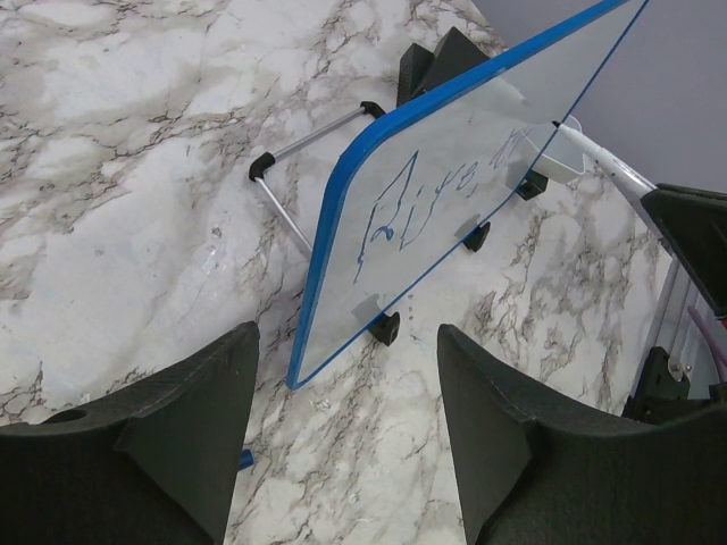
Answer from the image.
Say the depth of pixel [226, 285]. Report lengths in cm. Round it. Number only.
31
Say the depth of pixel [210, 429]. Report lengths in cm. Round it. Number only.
10
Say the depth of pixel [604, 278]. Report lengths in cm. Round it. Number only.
53
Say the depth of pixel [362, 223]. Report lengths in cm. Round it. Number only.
17
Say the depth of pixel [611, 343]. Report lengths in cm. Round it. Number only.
50
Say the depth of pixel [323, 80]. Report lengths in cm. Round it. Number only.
40
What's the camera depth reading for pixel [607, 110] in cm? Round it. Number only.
58
